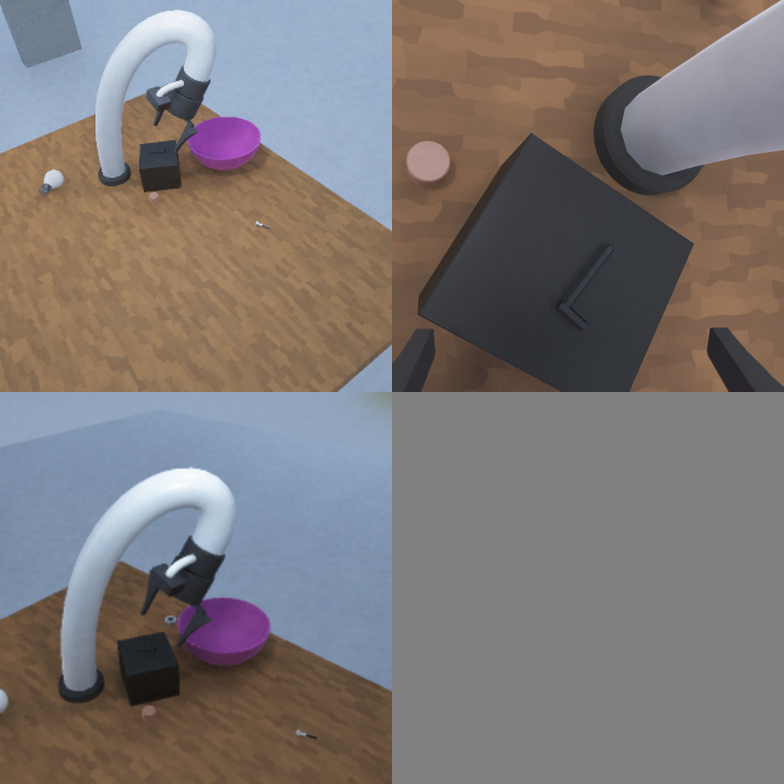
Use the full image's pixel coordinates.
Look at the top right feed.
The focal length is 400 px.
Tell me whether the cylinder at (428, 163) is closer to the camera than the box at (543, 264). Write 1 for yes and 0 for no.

0

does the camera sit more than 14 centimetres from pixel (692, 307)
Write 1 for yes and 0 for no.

1

